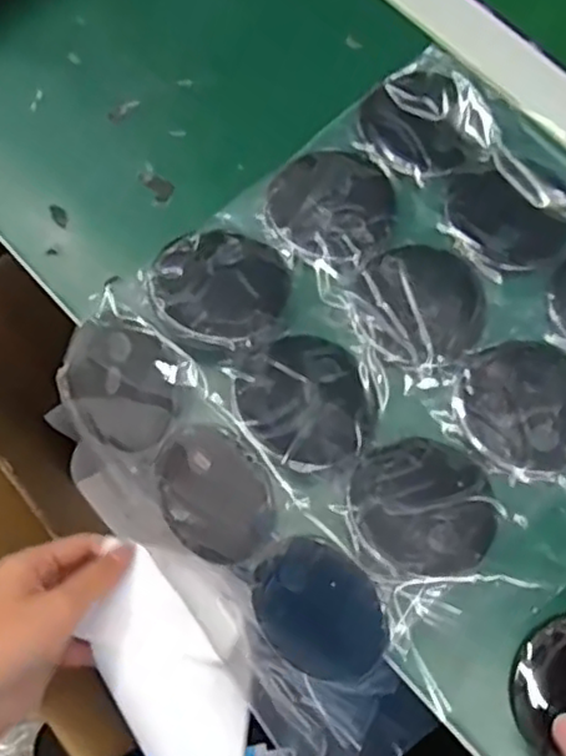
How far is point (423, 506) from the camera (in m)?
0.357
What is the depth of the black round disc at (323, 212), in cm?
42.3
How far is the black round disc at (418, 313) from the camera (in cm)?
40.5
